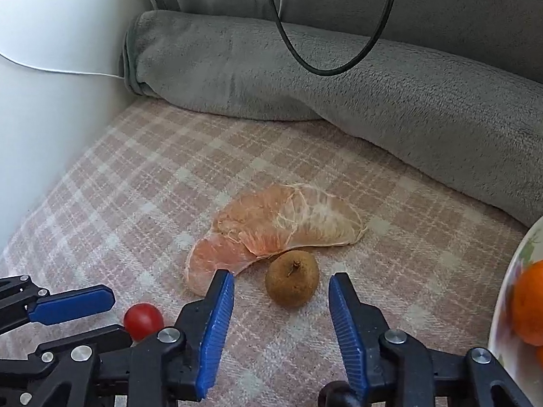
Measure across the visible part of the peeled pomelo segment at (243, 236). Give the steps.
True size ≈ 9.7 cm
Endpoints: (188, 255), (346, 202)
Size in the image = √((346 - 188)² + (255 - 202)²) = 167 px
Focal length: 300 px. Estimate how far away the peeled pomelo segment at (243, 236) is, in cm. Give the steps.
Distance from the camera = focal length · true size / size in the image = 300 · 9.7 / 167 = 17.4 cm
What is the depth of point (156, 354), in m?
0.07
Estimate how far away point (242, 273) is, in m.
0.17
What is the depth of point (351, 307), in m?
0.10
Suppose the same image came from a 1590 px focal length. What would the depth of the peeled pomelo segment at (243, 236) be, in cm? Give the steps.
Distance from the camera = focal length · true size / size in the image = 1590 · 9.7 / 167 = 92.4 cm
